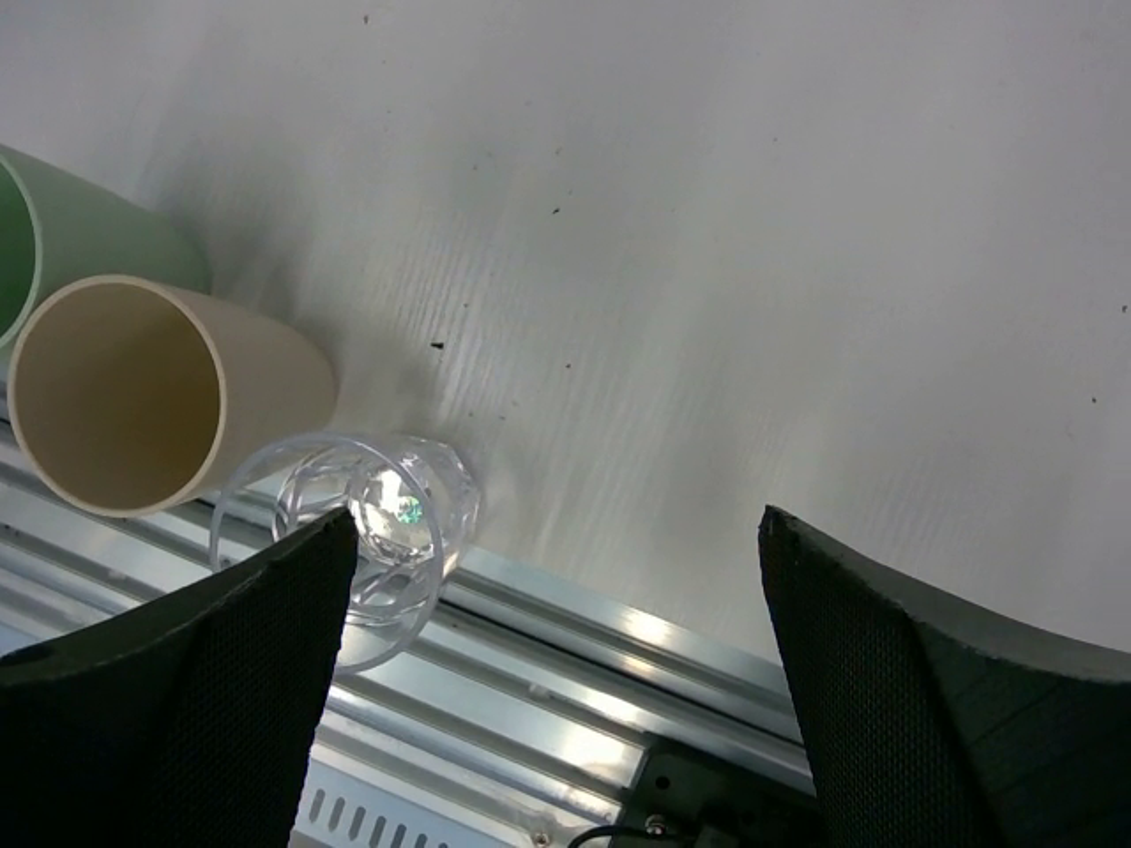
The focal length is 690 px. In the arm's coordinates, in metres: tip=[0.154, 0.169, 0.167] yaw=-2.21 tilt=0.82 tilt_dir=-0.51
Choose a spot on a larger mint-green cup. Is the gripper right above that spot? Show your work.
Larger mint-green cup: pixel (68, 230)
Going straight down, the gripper lands at: (605, 452)
Gap right in the picture ≈ -0.173 m
Gap up in the picture ≈ 0.082 m
Picture right, in the arm's axes = (cos(yaw), sin(yaw)) = (cos(-2.21), sin(-2.21)) = (-0.597, -0.803)
Picture up, in the arm's axes = (-sin(yaw), cos(yaw)) = (0.803, -0.597)
Move = gap right × picture right + gap up × picture up = -0.173 × (-0.597, -0.803) + 0.082 × (0.803, -0.597) = (0.169, 0.090) m
Target = tip + move = (0.154, 0.169) + (0.169, 0.090) = (0.323, 0.259) m
Distance to move = √(0.169² + 0.090²) = 0.191 m
Lined up (within 0.02 m)? 0.191 ≥ 0.02, so no
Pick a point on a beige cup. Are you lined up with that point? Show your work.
Beige cup: pixel (147, 387)
Going straight down, the gripper lands at: (605, 452)
Gap right in the picture ≈ -0.176 m
Gap up in the picture ≈ 0.030 m
Picture right, in the arm's axes = (cos(yaw), sin(yaw)) = (cos(-2.21), sin(-2.21)) = (-0.597, -0.803)
Picture up, in the arm's axes = (-sin(yaw), cos(yaw)) = (0.803, -0.597)
Move = gap right × picture right + gap up × picture up = -0.176 × (-0.597, -0.803) + 0.030 × (0.803, -0.597) = (0.129, 0.123) m
Target = tip + move = (0.154, 0.169) + (0.129, 0.123) = (0.283, 0.292) m
Distance to move = √(0.129² + 0.123²) = 0.178 m
Lined up (within 0.02 m)? 0.178 ≥ 0.02, so no
